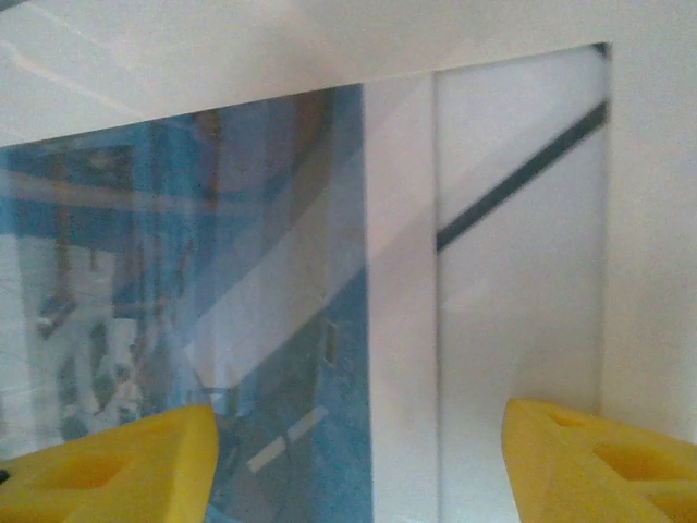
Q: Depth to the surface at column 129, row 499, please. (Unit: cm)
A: About 6.0 cm.
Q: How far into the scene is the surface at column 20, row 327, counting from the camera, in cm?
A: Somewhere near 17.9 cm.
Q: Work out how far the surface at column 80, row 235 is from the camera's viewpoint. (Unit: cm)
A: It's 15.7 cm away.
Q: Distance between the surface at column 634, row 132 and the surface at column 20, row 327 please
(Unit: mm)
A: ~221 mm
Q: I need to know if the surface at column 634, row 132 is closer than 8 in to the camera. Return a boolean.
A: True
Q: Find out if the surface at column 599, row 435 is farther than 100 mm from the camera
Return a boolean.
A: False
